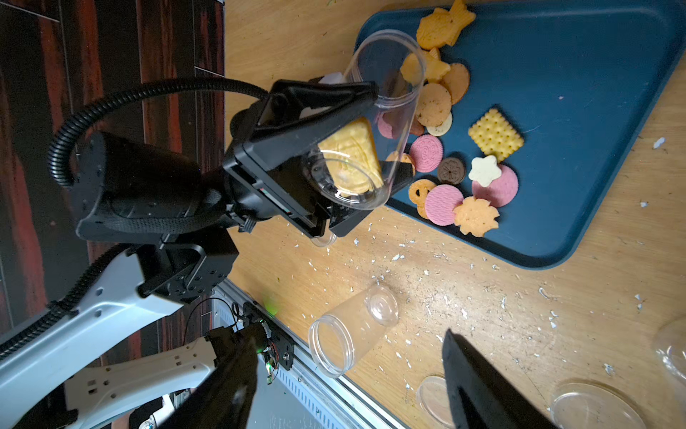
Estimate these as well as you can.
<question>With depth held fixed, what translation aligns the gripper with the blue tray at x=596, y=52?</question>
<answer>206 millimeters to the right and 110 millimeters up</answer>
<question>Tell me how the hand must move, in its own frame, to be at the orange cookie at x=434, y=103.</question>
<answer>97 millimeters to the right, 69 millimeters up and 236 millimeters forward</answer>
<question>How long is a straight line from the fingertips to the yellow cookie at x=491, y=133?</question>
<answer>approx. 246 millimeters</answer>
